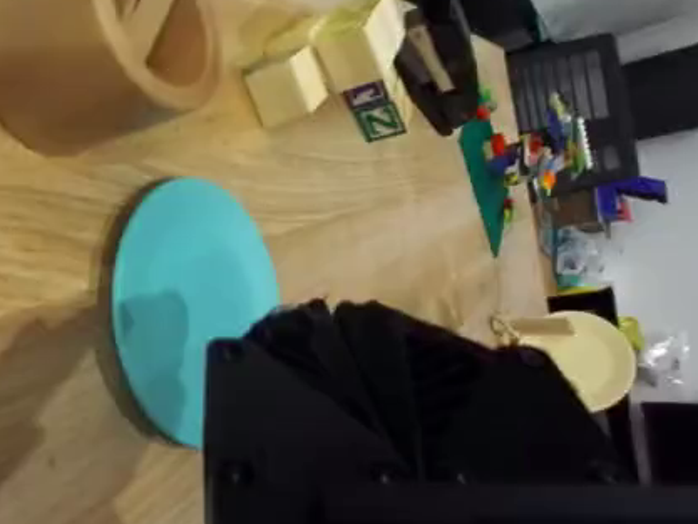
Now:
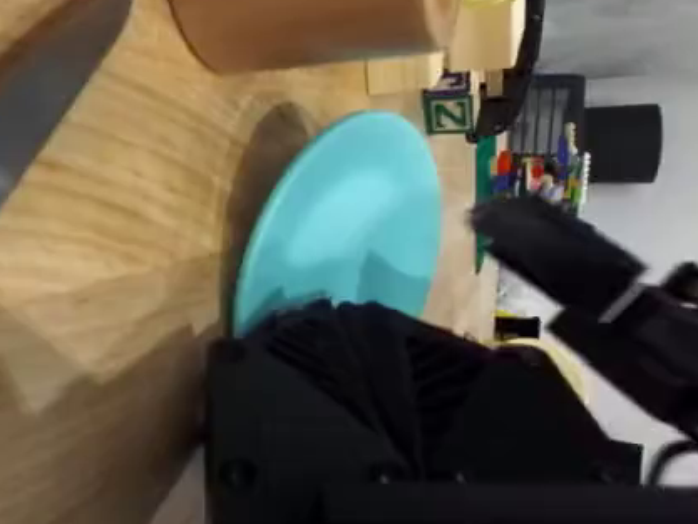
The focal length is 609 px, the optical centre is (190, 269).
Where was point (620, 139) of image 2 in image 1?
[671, 88]
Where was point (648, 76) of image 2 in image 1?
[690, 15]
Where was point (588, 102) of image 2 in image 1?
[627, 58]
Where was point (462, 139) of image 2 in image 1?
[428, 134]
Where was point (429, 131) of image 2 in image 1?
[369, 139]
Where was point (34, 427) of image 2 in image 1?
out of view
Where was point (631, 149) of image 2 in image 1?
[688, 96]
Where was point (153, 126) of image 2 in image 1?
out of view
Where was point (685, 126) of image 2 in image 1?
out of view
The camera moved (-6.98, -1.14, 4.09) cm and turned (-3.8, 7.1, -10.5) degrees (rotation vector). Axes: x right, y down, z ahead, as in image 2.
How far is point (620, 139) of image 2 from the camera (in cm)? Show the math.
Same point in image 1: (671, 88)
Lens distortion: small
Without the rotation = (671, 88) rotated by (3.8, -7.1, 10.5) degrees = (591, 140)
Shift in x = 591 − 620 = -29 px
Pixels from centre = 591 − 190 = 401 px
Depth = (focal length × move right − pixels from centre × move ahead) ÷ shift = (609 × (-6.98) − 401 × 4.09) ÷ (-29) = (-4250.82 − 1640.09) ÷ (-29) = -5890.91 ÷ (-29) = 203.1 cm
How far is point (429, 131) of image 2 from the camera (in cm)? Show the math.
Same point in image 1: (369, 139)
Lens distortion: small
Without the rotation = (369, 139) rotated by (3.8, -7.1, 10.5) degrees = (316, 129)
Shift in x = 316 − 429 = -113 px
Pixels from centre = 316 − 190 = 126 px
Depth = (focal length × move right − pixels from centre × move ahead) ÷ shift = (609 × (-6.98) − 126 × 4.09) ÷ (-113) = (-4250.82 − 515.34) ÷ (-113) = -4766.16 ÷ (-113) = 42.2 cm
